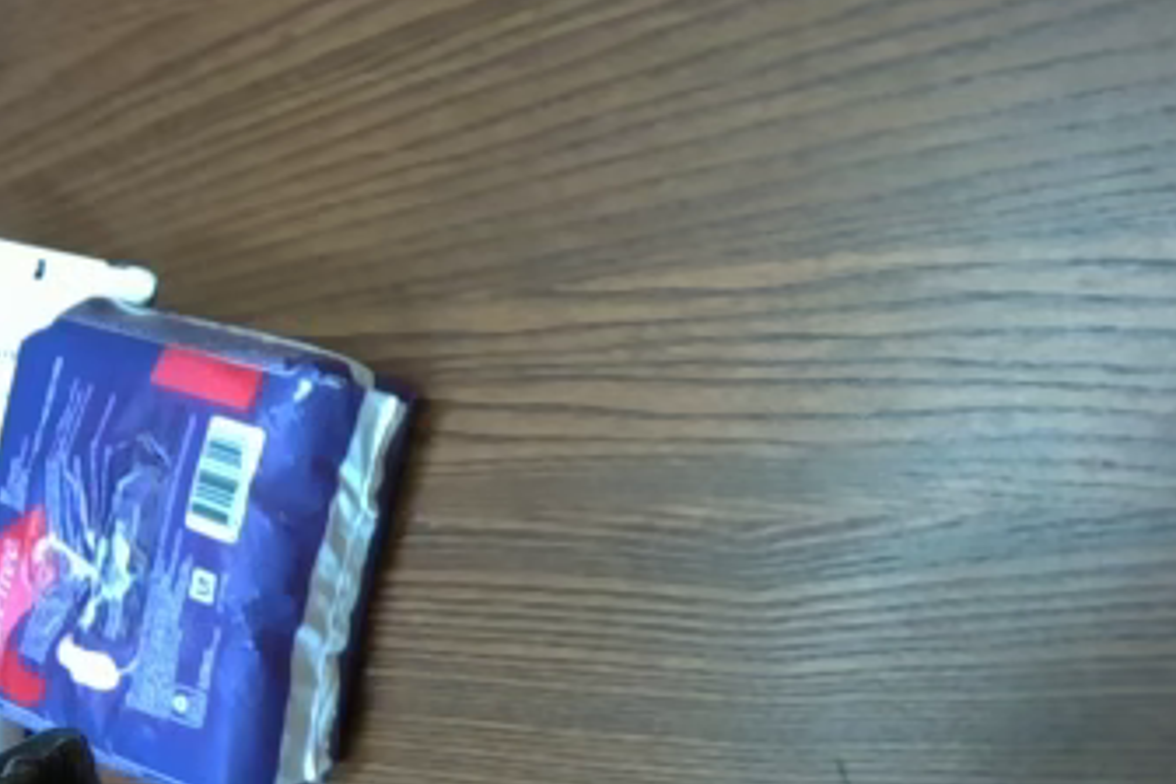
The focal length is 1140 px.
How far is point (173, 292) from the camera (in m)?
0.407
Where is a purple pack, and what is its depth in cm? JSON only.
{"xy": [201, 449], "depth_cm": 32.1}
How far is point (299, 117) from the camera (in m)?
0.394
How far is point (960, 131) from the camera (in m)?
0.309
